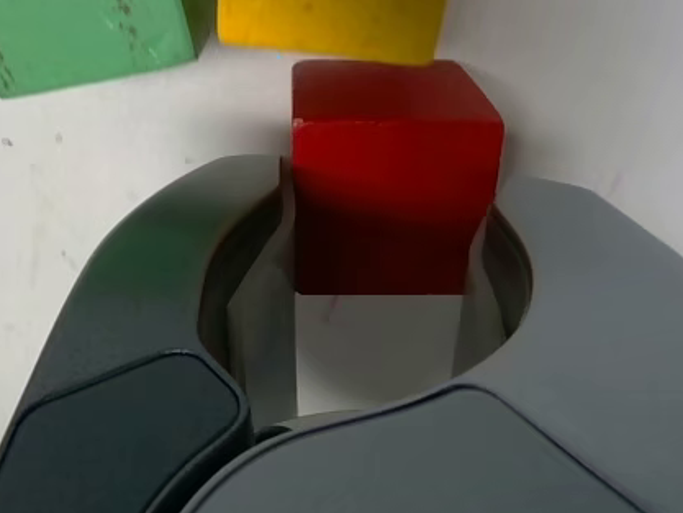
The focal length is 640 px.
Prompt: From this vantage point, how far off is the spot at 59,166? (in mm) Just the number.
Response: 164

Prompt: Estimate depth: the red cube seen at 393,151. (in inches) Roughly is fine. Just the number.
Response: 5

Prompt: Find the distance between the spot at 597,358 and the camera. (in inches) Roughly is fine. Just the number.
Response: 3

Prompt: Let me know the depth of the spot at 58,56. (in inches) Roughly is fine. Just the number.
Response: 4

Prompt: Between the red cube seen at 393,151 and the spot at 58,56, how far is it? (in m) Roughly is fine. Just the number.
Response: 0.06

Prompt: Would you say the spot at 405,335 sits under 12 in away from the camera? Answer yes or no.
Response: yes

